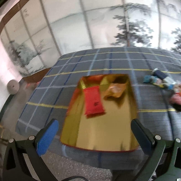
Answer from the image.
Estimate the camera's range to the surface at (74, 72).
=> 44.8 cm
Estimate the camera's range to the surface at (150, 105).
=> 21.8 cm
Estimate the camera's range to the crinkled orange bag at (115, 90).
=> 25.6 cm
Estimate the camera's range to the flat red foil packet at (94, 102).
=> 26.5 cm
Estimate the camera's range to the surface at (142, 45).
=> 87.5 cm
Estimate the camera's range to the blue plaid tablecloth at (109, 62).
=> 44.2 cm
